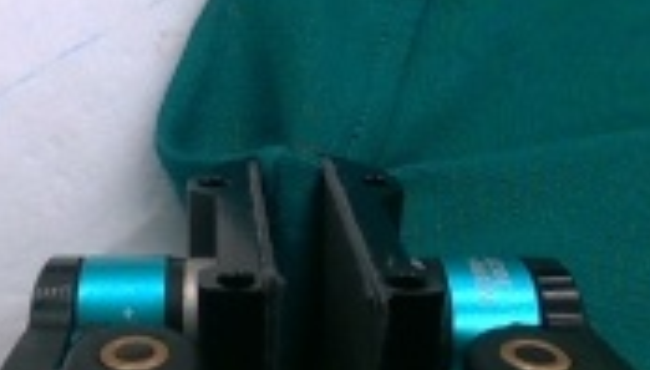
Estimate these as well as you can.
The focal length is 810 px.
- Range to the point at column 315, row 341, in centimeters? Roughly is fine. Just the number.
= 10
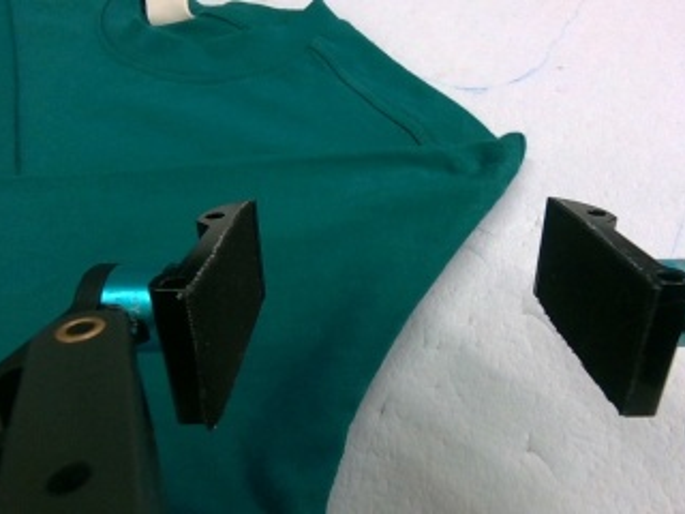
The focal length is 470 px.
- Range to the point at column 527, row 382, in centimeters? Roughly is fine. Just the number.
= 12
